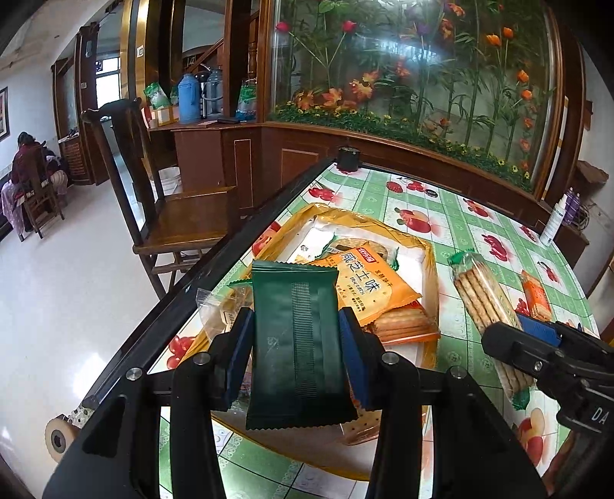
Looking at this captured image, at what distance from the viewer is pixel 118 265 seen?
4.272ft

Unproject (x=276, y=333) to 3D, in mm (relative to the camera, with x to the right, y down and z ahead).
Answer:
(-9, 40, 111)

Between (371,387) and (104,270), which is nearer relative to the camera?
(371,387)

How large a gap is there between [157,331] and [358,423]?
19.8cm

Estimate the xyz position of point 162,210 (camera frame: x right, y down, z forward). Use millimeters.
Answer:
(-589, -185, 925)

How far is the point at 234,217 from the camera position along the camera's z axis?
88.4 cm

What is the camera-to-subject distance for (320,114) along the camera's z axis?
3.833 ft

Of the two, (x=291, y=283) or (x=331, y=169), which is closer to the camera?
(x=291, y=283)

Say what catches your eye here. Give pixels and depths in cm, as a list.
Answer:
- wooden chair [184, 218]: 87.2 cm
- dark green snack packet [297, 345]: 10.7 cm
- fruit-print tablecloth [460, 226]: 41.6 cm
- orange cracker packet [364, 284]: 20.3 cm
- black cup [347, 157]: 57.0 cm
- yellow-rimmed tray [430, 265]: 26.5 cm

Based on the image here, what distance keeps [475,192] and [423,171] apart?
0.354m

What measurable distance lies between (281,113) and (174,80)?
3.739 ft

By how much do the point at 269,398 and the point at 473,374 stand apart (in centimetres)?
23.4

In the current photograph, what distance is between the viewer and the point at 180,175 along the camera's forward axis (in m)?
1.558

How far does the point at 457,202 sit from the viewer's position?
19.98 inches

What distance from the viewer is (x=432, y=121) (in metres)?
0.990

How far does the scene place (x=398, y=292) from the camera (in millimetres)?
190

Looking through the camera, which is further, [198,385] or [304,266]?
[304,266]

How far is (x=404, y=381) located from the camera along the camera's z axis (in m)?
0.064
